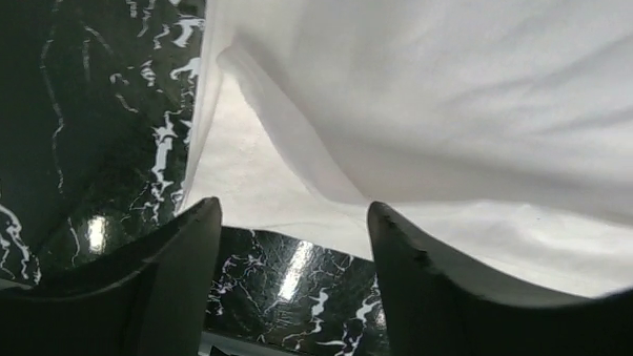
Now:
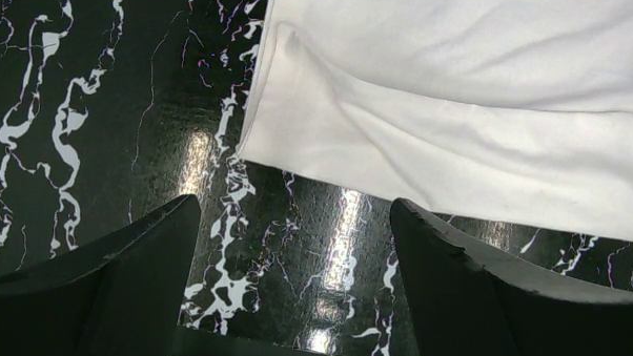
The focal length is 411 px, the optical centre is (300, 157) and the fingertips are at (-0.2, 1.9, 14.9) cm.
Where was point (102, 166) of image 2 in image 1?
[25, 183]
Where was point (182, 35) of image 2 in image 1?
[77, 34]
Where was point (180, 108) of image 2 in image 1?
[100, 134]
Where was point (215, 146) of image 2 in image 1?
[154, 180]
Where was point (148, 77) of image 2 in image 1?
[45, 90]
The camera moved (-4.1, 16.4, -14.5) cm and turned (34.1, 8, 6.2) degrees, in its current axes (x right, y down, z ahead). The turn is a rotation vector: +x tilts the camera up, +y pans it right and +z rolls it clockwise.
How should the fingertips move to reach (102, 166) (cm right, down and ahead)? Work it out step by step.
Same point in image 1: (25, 183)
Lens distortion: small
Corrected for the turn = (25, 183) rotated by (-34.1, -8, -6.2) degrees = (-156, 557)
Disparity in y = 557 - 166 = 391 px
Pixels from centre = 557 - 157 = 400 px
Depth = (focal length * move down - pixels from centre * move ahead) / disparity = (411 * 16.4 - 400 * (-14.5)) / 391 = (6740.4 - (-5800)) / 391 = 12540.4 / 391 = 32.1 cm
Right of the camera = (x - centre x) * depth / focal length = (102 - 300) * 32.1 / 411 = -15.5 cm
Down from the camera = (y - centre y) * depth / focal length = (166 - 157) * 32.1 / 411 = 0.7 cm
Offset = (right, down, depth) - fingertips = (-15.5, 0.7, 32.1) - (-0.2, 1.9, 14.9) = (-15.3, -1.2, 17.2) cm
Would closing now pinch that exact spot? no
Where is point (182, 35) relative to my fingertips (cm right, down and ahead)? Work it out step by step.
Same point in image 1: (77, 34)
Lens distortion: small
Corrected for the turn = (77, 34) rotated by (-34.1, -8, -6.2) degrees = (-10, 318)
Disparity in y = 318 - 35 = 283 px
Pixels from centre = 318 - 157 = 161 px
Depth = (focal length * move down - pixels from centre * move ahead) / disparity = (411 * 16.4 - 161 * (-14.5)) / 283 = (6740.4 - (-2334.5)) / 283 = 9074.9 / 283 = 32.1 cm
Right of the camera = (x - centre x) * depth / focal length = (182 - 300) * 32.1 / 411 = -9.2 cm
Down from the camera = (y - centre y) * depth / focal length = (35 - 157) * 32.1 / 411 = -9.5 cm
Offset = (right, down, depth) - fingertips = (-9.2, -9.5, 32.1) - (-0.2, 1.9, 14.9) = (-9.0, -11.4, 17.2) cm
Would closing now pinch that exact spot? no
